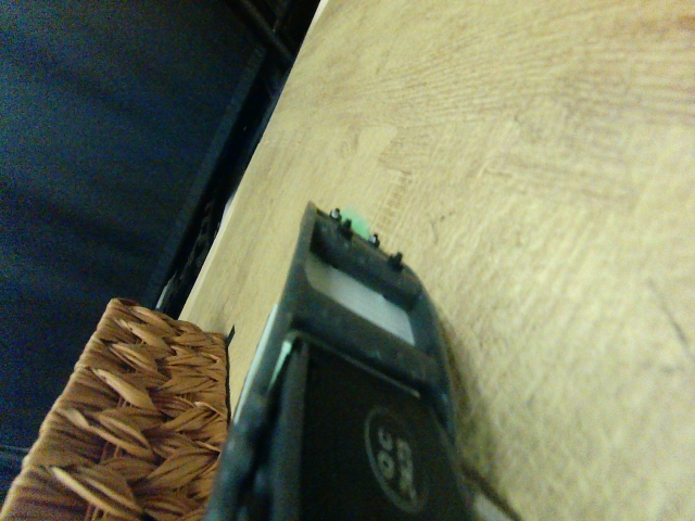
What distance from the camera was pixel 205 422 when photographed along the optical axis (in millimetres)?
166

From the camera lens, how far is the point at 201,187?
61.8cm

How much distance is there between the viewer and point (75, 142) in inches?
20.91

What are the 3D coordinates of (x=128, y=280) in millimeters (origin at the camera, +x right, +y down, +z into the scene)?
(-343, 92, 589)

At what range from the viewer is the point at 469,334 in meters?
0.077

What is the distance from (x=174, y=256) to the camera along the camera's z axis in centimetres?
60.8

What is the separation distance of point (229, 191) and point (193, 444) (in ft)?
1.783

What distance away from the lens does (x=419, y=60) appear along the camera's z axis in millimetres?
169

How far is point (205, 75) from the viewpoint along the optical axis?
60.3 cm

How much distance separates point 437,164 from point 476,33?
0.069m

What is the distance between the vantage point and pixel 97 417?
133mm

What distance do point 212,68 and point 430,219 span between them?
0.634m

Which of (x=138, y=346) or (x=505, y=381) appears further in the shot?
(x=138, y=346)

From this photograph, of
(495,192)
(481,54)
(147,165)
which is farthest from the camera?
(147,165)

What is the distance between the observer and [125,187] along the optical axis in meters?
0.572

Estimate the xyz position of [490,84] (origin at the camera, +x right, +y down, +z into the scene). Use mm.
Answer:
(66, -55, 112)

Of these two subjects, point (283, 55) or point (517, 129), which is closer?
point (517, 129)

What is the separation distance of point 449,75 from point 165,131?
0.573 m

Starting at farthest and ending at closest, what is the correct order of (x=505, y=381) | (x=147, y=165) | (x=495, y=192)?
1. (x=147, y=165)
2. (x=495, y=192)
3. (x=505, y=381)

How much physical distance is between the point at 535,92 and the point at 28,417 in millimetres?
814

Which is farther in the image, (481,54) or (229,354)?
(229,354)

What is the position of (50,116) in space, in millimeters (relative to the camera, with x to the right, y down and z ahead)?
(-425, -189, 512)

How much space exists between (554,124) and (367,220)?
0.078m
